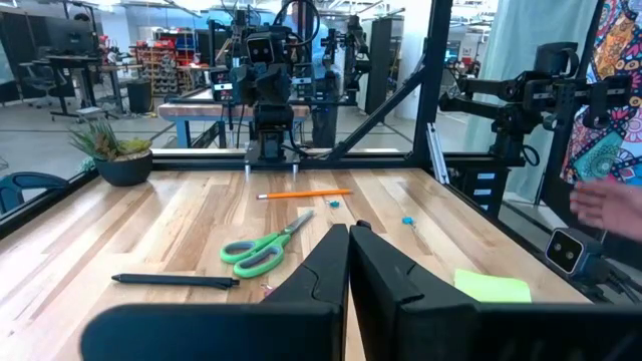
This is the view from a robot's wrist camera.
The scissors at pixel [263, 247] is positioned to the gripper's left.
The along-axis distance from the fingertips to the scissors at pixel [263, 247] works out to 0.286m.
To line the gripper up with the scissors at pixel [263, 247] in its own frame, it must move 0.176m down.
